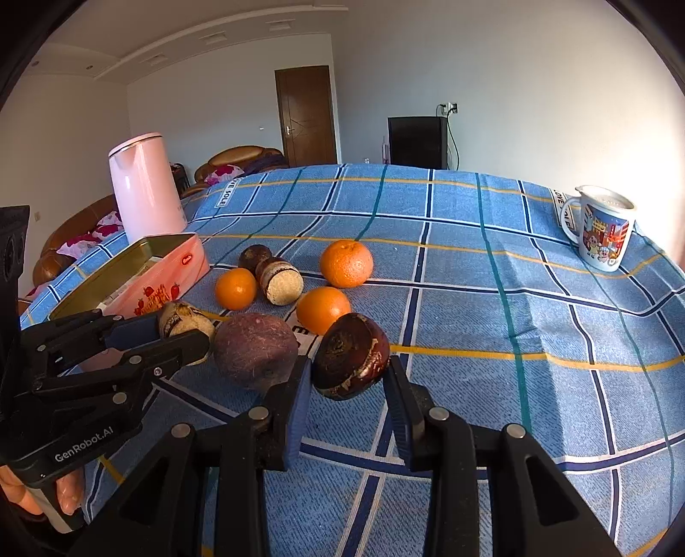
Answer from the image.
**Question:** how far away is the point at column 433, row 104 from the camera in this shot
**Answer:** The distance between the lens and the point at column 433, row 104 is 1.440 meters.

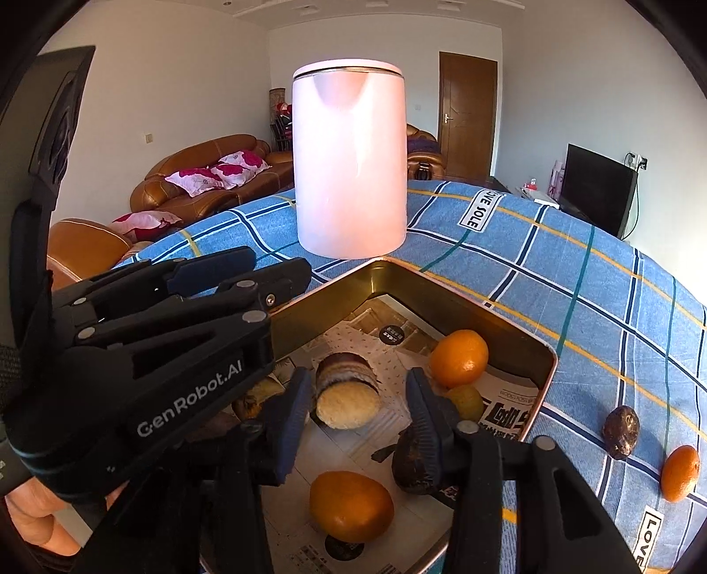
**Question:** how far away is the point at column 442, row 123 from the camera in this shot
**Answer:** The distance between the lens and the point at column 442, row 123 is 3.239 meters.

